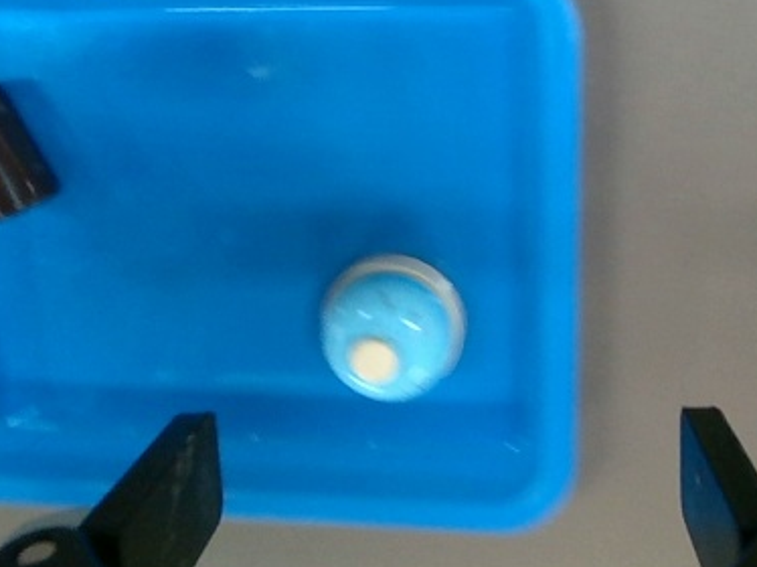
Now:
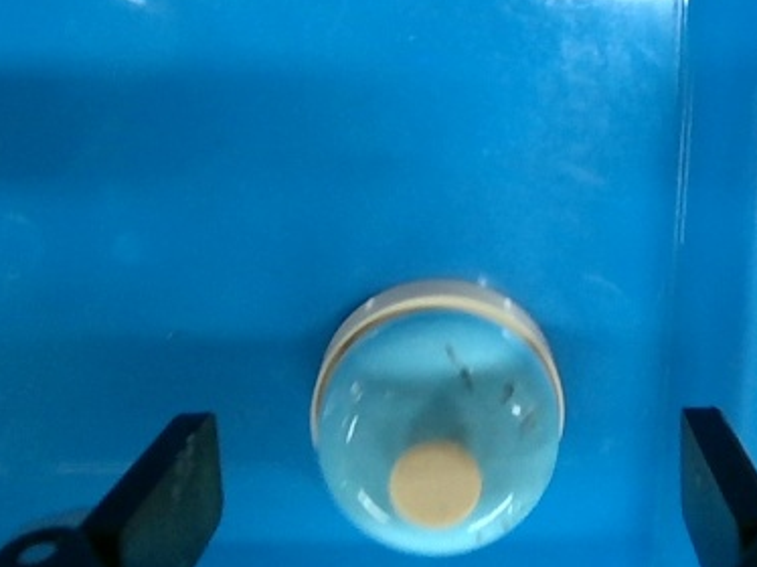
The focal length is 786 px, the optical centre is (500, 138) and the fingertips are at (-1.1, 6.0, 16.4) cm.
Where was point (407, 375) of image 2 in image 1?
[361, 305]
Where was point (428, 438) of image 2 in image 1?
[370, 336]
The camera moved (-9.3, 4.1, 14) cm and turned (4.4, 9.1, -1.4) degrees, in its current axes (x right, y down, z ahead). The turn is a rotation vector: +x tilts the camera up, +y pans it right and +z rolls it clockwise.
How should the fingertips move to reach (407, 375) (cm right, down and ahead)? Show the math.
In image 1: (361, 305)
Lens distortion: small
Corrected for the turn = (361, 305) rotated by (-4.4, -9.1, 1.4) degrees = (218, 373)
Shift in x = 218 − 407 = -189 px
Pixels from centre = 218 − 500 = -282 px
Depth = (focal length × move right − pixels from centre × move ahead) ÷ shift = (786 × (-9.3) − (-282) × 14) ÷ (-189) = (-7309.8 − (-3948)) ÷ (-189) = -3361.8 ÷ (-189) = 17.8 cm
Right of the camera = (x − centre x) × depth ÷ focal length = (407 − 500) × 17.8 ÷ 786 = -2.1 cm
Down from the camera = (y − centre y) × depth ÷ focal length = (375 − 138) × 17.8 ÷ 786 = 5.4 cm
From the fingertips = (right, down, depth) − fingertips = (-2.1, 5.4, 17.8) − (-1.1, 6.0, 16.4) = (-1.0, -0.6, 1.4) cm
Is that point where the fingertips would close? maybe
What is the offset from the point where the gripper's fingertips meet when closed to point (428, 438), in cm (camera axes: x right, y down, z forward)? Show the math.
In image 1: (370, 336)
Lens distortion: small
Corrected for the turn = (370, 336) rotated by (-4.4, -9.1, 1.4) degrees = (226, 406)
Shift in x = 226 − 428 = -202 px
Pixels from centre = 226 − 500 = -274 px
Depth = (focal length × move right − pixels from centre × move ahead) ÷ shift = (786 × (-9.3) − (-274) × 14) ÷ (-202) = (-7309.8 − (-3836)) ÷ (-202) = -3473.8 ÷ (-202) = 17.2 cm
Right of the camera = (x − centre x) × depth ÷ focal length = (428 − 500) × 17.2 ÷ 786 = -1.6 cm
Down from the camera = (y − centre y) × depth ÷ focal length = (438 − 138) × 17.2 ÷ 786 = 6.6 cm
From the fingertips = (right, down, depth) − fingertips = (-1.6, 6.6, 17.2) − (-1.1, 6.0, 16.4) = (-0.5, 0.6, 0.8) cm
Is that point where the fingertips would close? maybe
